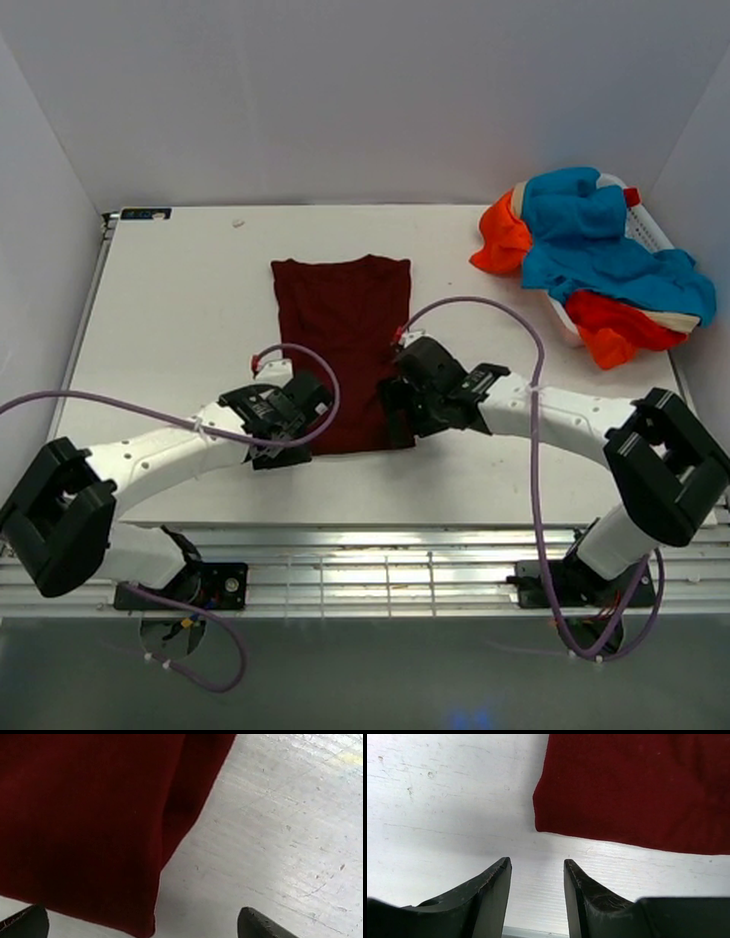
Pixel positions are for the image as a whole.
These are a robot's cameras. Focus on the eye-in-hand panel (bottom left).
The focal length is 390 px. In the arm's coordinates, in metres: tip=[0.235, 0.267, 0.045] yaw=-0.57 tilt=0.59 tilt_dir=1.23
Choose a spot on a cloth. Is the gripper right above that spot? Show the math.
Cloth: pixel (19, 759)
Where the gripper would land: (151, 896)
Gap right in the image ≈ -0.052 m
Gap up in the image ≈ 0.057 m
Image right, in the arm's axes = (cos(yaw), sin(yaw)) = (cos(-0.57), sin(-0.57)) = (0.842, -0.540)
Image up, in the arm's axes = (-sin(yaw), cos(yaw)) = (0.540, 0.842)
Move = gap right * image right + gap up * image up = -0.052 * (0.842, -0.540) + 0.057 * (0.540, 0.842) = (-0.013, 0.076) m
Goal = tip + move = (0.235, 0.267) + (-0.013, 0.076) = (0.222, 0.343) m
Distance to move = sqrt((-0.013)^2 + 0.076^2) = 0.077 m
Lined up (within 0.02 m)? 0.077 >= 0.02, so no
